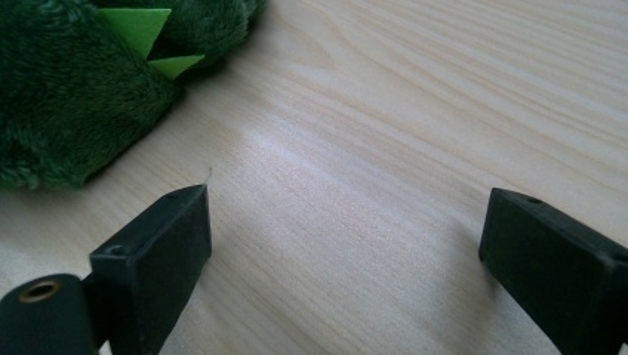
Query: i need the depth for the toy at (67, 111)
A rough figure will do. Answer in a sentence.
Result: In camera coordinates, the toy at (67, 111) has a depth of 0.10 meters.
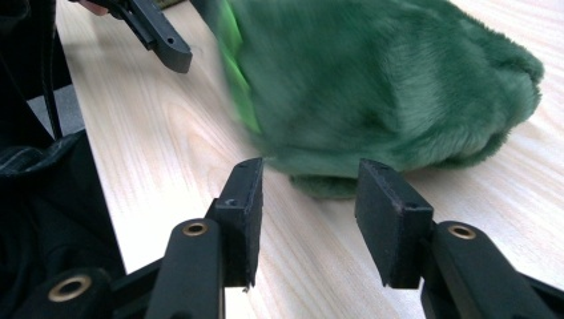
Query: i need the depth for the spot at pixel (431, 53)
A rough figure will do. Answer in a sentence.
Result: In camera coordinates, the spot at pixel (431, 53) has a depth of 0.13 meters.
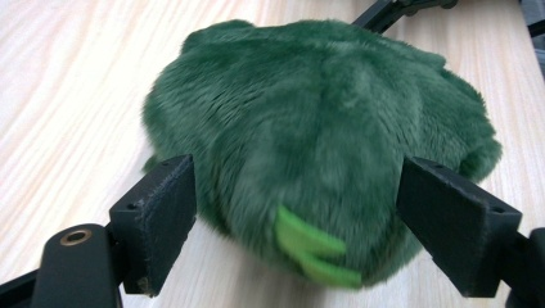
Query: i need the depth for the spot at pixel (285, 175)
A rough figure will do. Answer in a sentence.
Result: In camera coordinates, the spot at pixel (285, 175) has a depth of 0.12 meters.
